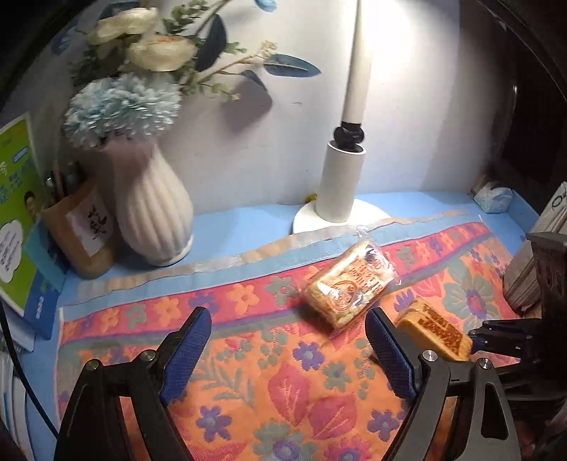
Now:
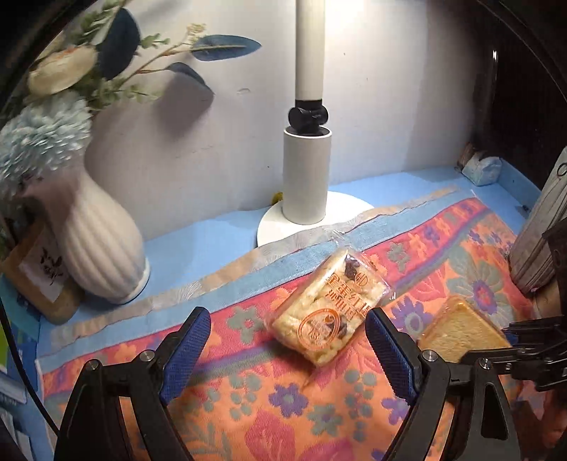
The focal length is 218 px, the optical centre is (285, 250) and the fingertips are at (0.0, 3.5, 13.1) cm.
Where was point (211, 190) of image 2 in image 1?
[256, 182]
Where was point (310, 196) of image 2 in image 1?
[339, 200]
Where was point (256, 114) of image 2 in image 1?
[304, 125]
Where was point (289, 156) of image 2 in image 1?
[329, 165]
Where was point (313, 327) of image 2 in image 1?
[338, 293]
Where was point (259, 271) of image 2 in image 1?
[294, 252]
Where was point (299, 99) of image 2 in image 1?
[344, 121]
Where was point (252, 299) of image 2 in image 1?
[288, 272]
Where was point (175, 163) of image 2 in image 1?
[230, 154]
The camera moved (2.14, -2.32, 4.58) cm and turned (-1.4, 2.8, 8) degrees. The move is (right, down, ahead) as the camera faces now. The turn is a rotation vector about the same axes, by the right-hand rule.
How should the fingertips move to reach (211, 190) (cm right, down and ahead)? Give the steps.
Same point in image 1: (256, 182)
Lens distortion: too large to triangulate
Depth by eye ≈ 25.3 cm
Right of the camera ≈ -9.1 cm
Down from the camera ≈ -7.5 cm
Offset = (right, down, depth) − fingertips = (-9.1, -7.5, 25.3) − (0.0, 3.5, 13.1) = (-9.1, -11.0, 12.2) cm
Would closing now pinch that exact spot? no
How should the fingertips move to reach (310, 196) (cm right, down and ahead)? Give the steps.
Same point in image 1: (339, 200)
Lens distortion: too large to triangulate
Depth by eye ≈ 21.7 cm
Right of the camera ≈ 2.6 cm
Down from the camera ≈ -5.6 cm
Offset = (right, down, depth) − fingertips = (2.6, -5.6, 21.7) − (0.0, 3.5, 13.1) = (2.6, -9.1, 8.6) cm
Would closing now pinch that exact spot? no
